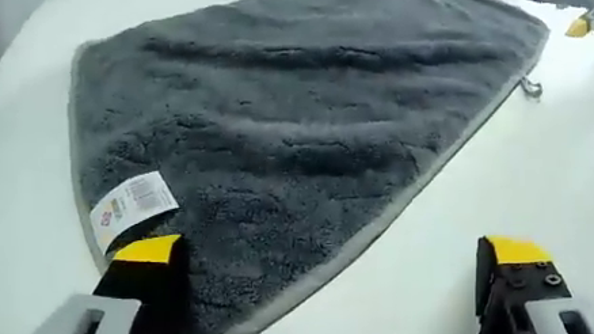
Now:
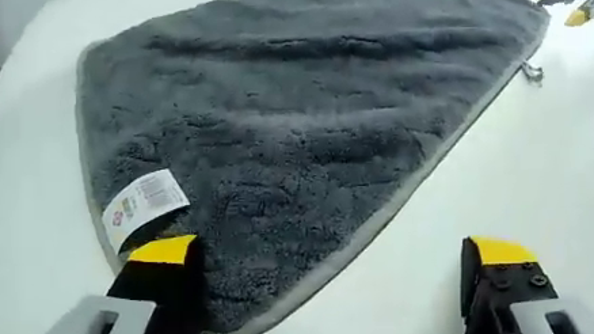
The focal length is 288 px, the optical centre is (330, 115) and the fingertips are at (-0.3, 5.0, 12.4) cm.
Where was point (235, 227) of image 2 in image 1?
[223, 232]
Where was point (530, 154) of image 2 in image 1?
[528, 171]
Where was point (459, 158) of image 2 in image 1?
[454, 171]
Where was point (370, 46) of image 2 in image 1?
[368, 58]
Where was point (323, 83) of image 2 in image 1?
[318, 94]
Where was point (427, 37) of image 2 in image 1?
[426, 50]
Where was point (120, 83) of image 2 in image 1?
[114, 83]
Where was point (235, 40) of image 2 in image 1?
[231, 46]
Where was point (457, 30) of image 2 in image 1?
[457, 44]
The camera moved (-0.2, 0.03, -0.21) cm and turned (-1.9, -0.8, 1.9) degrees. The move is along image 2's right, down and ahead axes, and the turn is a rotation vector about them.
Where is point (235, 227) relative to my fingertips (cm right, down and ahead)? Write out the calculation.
In image 1: (223, 232)
Lens distortion: too large to triangulate
Estimated depth ~ 12.7 cm
Right of the camera ~ -4.6 cm
Down from the camera ~ 5.4 cm
Offset = (right, down, depth) - fingertips = (-4.6, 5.4, 12.7) - (-0.3, 5.0, 12.4) = (-4.3, 0.4, 0.3) cm
Between the fingers? maybe
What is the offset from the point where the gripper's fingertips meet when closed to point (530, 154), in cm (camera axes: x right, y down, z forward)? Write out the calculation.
In image 1: (528, 171)
Lens distortion: too large to triangulate
Estimated depth ~ 16.9 cm
Right of the camera ~ 14.4 cm
Down from the camera ~ 2.8 cm
Offset = (right, down, depth) - fingertips = (14.4, 2.8, 16.9) - (-0.3, 5.0, 12.4) = (14.7, -2.2, 4.5) cm
Between the fingers? no
